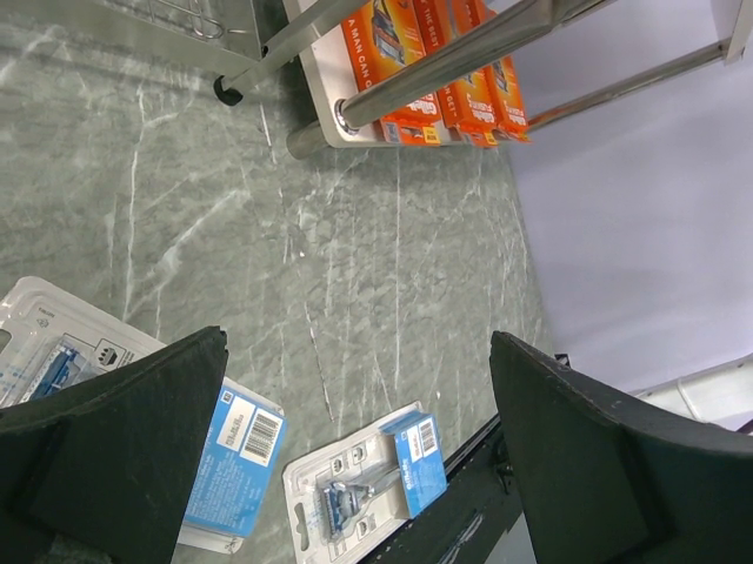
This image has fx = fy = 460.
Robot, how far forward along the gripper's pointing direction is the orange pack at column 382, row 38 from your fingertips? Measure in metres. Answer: 0.35 m
